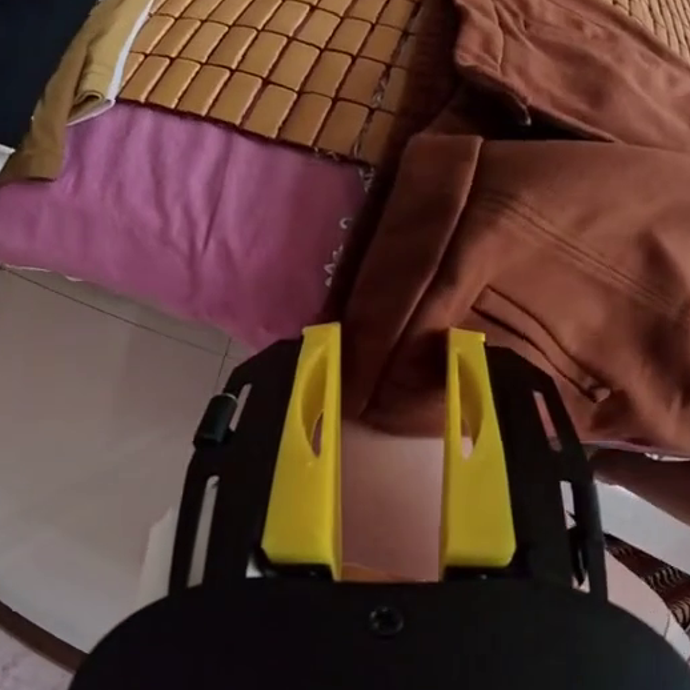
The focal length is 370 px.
Is the gap between the camera and pixel column 144, row 354 smaller than 300 mm?
No
Of pixel column 409, row 604 and pixel column 389, row 160, which one is farther from the camera?
Pixel column 389, row 160
Report the depth value at pixel column 390, row 163. Give it in mm.
243 mm
what depth is pixel column 184, row 280 at
Give it in mm.
260 mm
I'd like the distance from the camera to pixel column 203, row 25. Give it in mm.
237 mm
